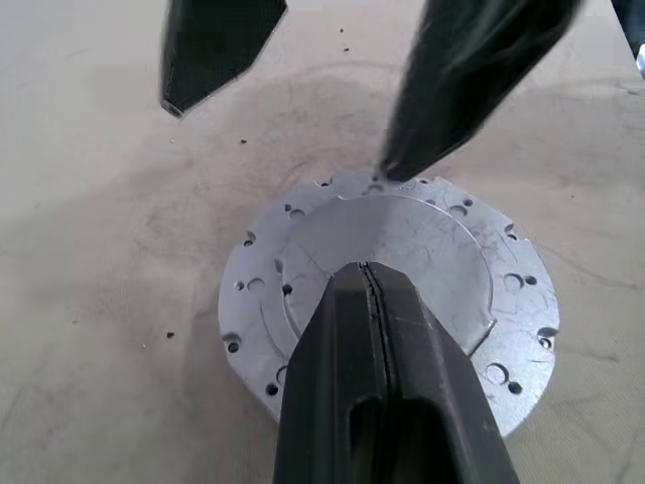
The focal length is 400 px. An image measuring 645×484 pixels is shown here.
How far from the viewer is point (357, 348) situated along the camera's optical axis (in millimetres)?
61

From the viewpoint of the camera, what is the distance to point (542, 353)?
4.10 inches

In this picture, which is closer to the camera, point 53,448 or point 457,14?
point 457,14

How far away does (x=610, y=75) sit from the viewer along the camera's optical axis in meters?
0.215

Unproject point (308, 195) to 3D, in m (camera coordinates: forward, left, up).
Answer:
(0.143, 0.005, 0.018)

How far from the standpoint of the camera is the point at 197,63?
10.6 cm

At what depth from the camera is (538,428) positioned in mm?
109

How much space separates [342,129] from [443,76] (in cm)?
12.5

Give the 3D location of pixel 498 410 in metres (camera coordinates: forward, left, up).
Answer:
(0.101, -0.046, -0.043)

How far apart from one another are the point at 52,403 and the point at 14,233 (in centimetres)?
7.5

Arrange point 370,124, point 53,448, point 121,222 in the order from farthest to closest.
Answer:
point 370,124 → point 121,222 → point 53,448

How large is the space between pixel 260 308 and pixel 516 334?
7.2 centimetres

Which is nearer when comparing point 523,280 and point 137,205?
point 523,280

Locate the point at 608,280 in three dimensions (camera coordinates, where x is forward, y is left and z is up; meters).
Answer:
(0.138, -0.102, -0.013)

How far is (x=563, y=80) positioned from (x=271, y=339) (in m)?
0.213

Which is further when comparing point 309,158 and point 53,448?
point 309,158

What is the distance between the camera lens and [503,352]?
103 mm

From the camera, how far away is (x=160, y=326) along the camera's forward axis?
128mm

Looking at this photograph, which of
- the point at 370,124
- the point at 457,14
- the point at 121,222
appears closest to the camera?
the point at 457,14

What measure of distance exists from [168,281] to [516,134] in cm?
16.8

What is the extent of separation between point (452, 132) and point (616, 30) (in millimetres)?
255

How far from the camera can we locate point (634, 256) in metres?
0.145

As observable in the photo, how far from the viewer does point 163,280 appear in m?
0.138
